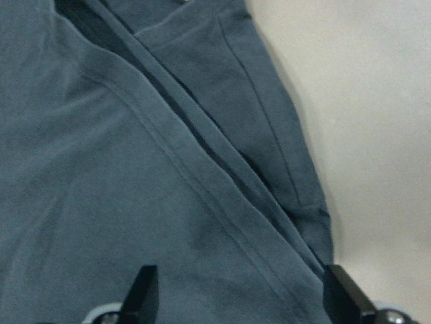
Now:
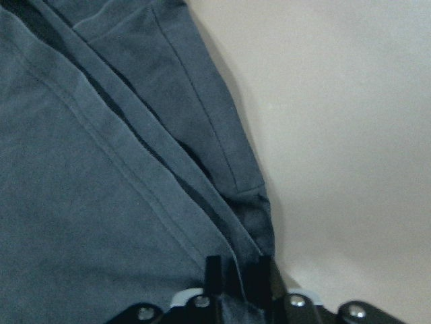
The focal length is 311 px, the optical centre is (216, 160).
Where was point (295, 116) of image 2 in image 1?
[358, 132]
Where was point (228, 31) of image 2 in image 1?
[292, 45]
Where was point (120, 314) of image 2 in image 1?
on the gripper
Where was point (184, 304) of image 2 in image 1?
on the gripper
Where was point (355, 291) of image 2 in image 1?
[415, 308]
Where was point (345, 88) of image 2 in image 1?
[410, 107]
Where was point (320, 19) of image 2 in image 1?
[386, 36]
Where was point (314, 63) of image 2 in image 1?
[379, 80]
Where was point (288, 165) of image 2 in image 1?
[349, 180]
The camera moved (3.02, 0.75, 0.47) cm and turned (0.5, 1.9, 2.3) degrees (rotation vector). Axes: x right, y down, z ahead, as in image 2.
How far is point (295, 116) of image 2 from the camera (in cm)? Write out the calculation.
In image 1: (358, 132)
Lens distortion: small
With the camera's turn undone = (358, 132) rotated by (-0.5, -1.9, -2.3) degrees = (344, 130)
Disparity in x = 344 - 295 = 49 px
Pixels from centre = 344 - 216 = 128 px
Depth = (focal length * move right - pixels from centre * move ahead) / disparity = (311 * 3.02 - 128 * 0.47) / 49 = (939.22 - 60.16) / 49 = 879.06 / 49 = 17.9 cm
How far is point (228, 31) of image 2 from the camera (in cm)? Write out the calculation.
In image 1: (292, 45)
Lens distortion: small
With the camera's turn undone = (292, 45) rotated by (-0.5, -1.9, -2.3) degrees = (276, 46)
Disparity in x = 276 - 228 = 48 px
Pixels from centre = 276 - 216 = 60 px
Depth = (focal length * move right - pixels from centre * move ahead) / disparity = (311 * 3.02 - 60 * 0.47) / 48 = (939.22 - 28.2) / 48 = 911.02 / 48 = 19.0 cm
